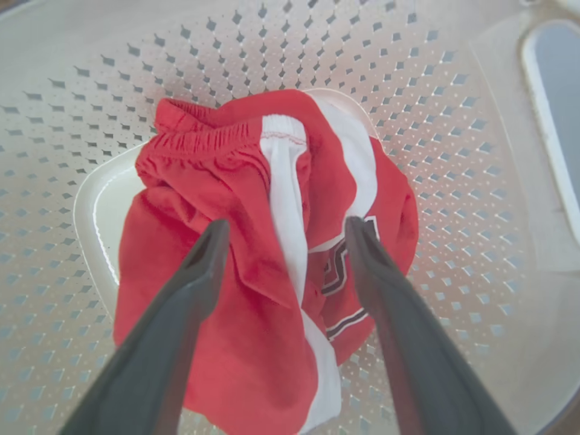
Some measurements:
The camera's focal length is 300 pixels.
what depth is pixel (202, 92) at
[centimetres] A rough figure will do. It's roughly 19cm from the lens.
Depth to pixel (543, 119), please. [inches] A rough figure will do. Around 5in.
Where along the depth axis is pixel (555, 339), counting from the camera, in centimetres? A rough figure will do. I'd say 14cm.
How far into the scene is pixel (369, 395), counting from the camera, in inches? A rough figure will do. 7in from the camera.
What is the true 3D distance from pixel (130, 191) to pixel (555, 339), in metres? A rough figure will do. Straight line: 0.29m.
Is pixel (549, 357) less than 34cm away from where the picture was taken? yes
